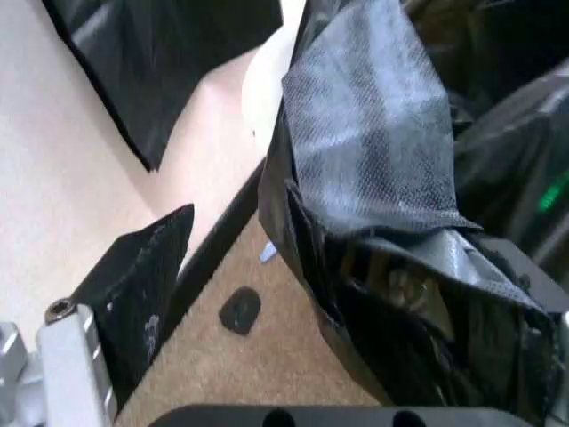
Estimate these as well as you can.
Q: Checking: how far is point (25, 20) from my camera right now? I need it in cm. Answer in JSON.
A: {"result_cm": 25.1}
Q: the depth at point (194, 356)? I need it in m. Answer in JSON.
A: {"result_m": 0.424}
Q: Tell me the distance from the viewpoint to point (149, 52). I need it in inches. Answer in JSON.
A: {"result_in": 12.1}
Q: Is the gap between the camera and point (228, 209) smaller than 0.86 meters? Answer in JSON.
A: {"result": true}
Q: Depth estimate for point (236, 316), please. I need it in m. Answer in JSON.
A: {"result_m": 0.441}
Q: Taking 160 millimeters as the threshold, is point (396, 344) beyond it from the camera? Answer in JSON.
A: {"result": false}
